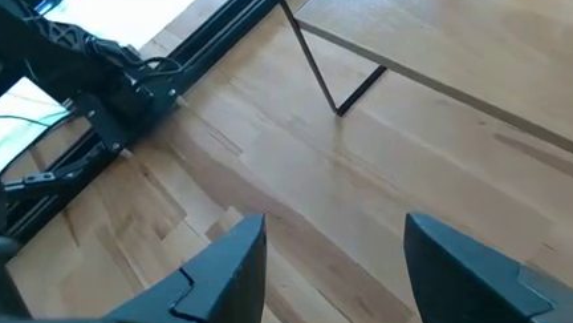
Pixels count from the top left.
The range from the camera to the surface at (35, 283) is 550 mm.
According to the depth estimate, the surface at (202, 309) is 61 mm from the camera.
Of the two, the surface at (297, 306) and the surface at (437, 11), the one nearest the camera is the surface at (437, 11).
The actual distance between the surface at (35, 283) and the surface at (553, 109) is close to 592 mm.
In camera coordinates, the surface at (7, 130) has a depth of 778 mm.
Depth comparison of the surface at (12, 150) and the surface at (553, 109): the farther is the surface at (12, 150).
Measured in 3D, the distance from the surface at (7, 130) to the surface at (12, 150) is 65 mm.
